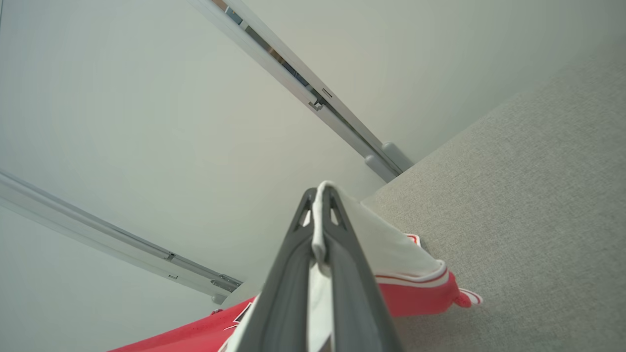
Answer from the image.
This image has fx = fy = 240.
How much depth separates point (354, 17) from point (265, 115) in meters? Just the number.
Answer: 0.164
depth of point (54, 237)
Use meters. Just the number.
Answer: 0.864
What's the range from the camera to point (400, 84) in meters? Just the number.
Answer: 0.668
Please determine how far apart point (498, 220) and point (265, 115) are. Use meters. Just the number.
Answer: 0.634
